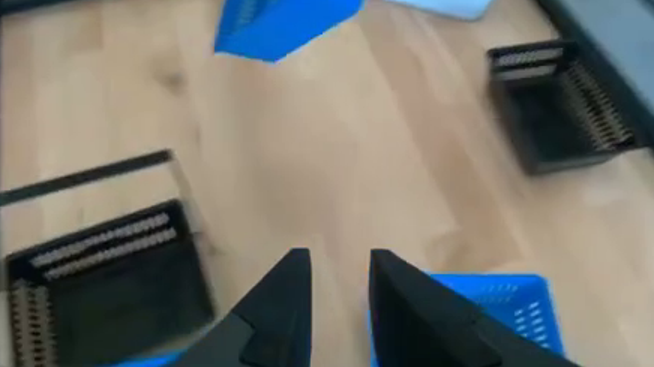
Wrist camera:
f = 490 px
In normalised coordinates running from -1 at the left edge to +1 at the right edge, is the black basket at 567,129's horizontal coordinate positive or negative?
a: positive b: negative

a

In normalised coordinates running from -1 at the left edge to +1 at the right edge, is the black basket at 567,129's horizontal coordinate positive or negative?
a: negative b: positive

b

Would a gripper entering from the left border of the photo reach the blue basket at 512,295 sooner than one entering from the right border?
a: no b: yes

a

